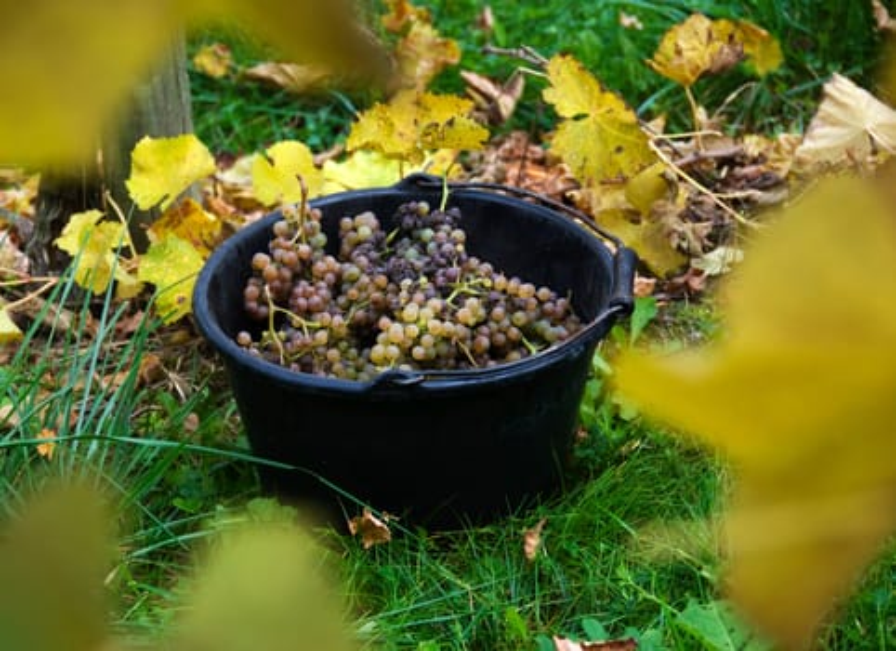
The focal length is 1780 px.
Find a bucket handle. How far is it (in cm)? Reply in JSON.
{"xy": [619, 253], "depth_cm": 155.9}
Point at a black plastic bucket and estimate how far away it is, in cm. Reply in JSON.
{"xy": [424, 410], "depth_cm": 144.8}
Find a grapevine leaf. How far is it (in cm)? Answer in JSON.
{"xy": [417, 127], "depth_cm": 171.8}
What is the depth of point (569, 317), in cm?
161.8
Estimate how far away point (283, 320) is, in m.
1.623
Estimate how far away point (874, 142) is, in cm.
179.3
